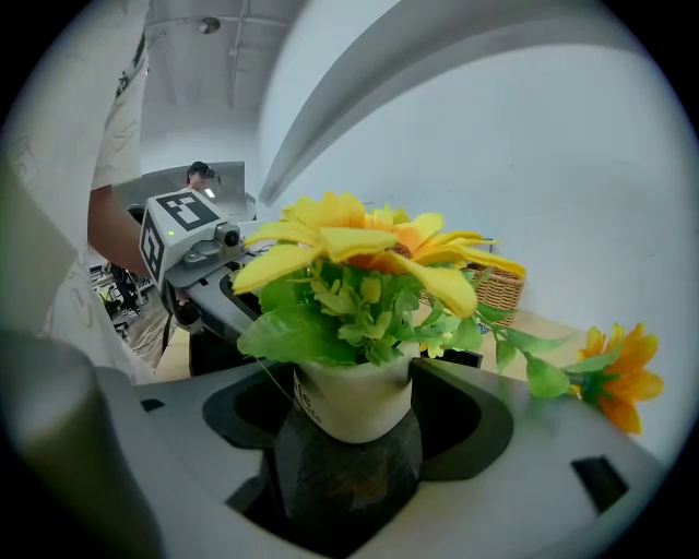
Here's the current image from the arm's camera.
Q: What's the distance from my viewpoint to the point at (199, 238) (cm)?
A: roughly 13.8 cm
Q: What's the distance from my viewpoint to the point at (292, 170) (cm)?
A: roughly 116.3 cm
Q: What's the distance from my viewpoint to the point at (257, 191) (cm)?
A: roughly 207.3 cm
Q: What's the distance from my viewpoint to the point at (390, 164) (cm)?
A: roughly 45.5 cm
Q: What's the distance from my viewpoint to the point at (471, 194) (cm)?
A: roughly 30.1 cm
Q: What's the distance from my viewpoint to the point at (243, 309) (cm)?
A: roughly 12.5 cm
